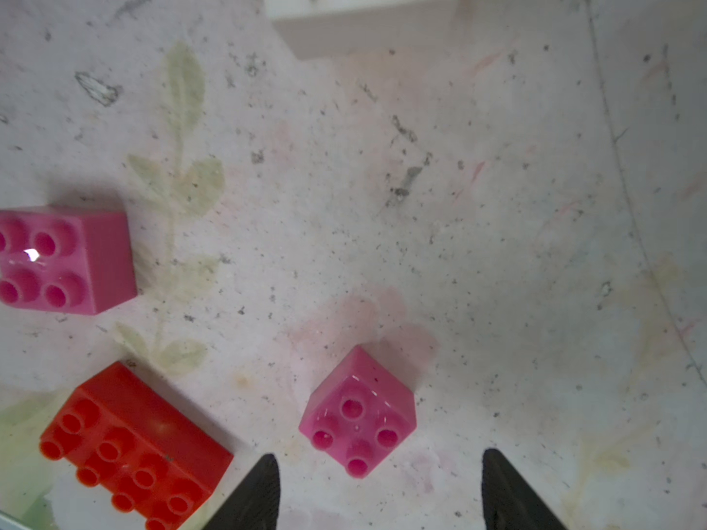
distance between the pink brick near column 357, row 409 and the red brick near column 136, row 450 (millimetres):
90
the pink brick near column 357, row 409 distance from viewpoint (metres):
0.115
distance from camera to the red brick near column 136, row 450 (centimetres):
12.7
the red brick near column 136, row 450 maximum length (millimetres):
63
